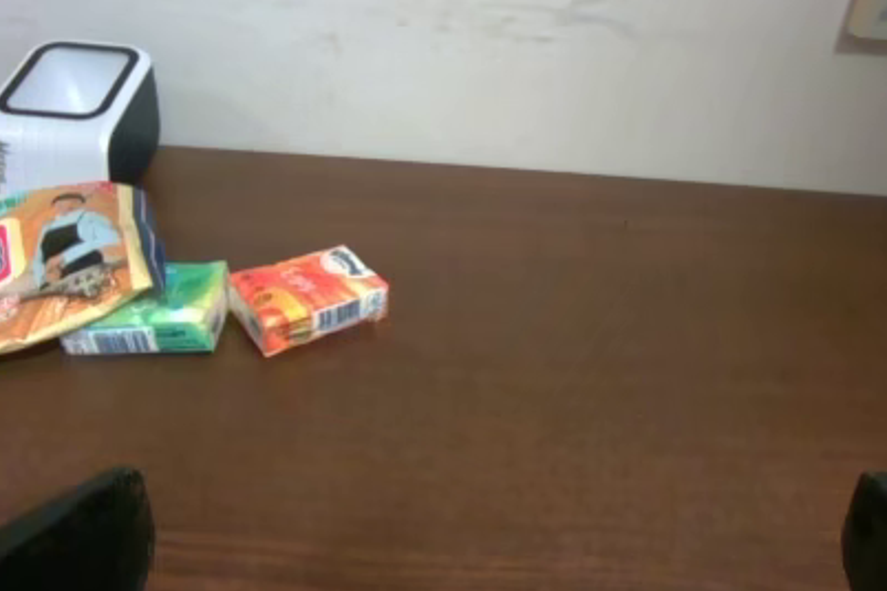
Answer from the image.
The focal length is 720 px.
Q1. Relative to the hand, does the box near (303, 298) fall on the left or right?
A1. left

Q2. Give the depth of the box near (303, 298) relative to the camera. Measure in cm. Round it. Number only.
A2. 39

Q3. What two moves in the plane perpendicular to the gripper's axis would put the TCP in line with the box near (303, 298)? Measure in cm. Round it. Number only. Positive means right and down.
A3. [-10, 12]

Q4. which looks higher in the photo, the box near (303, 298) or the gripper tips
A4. the box near (303, 298)

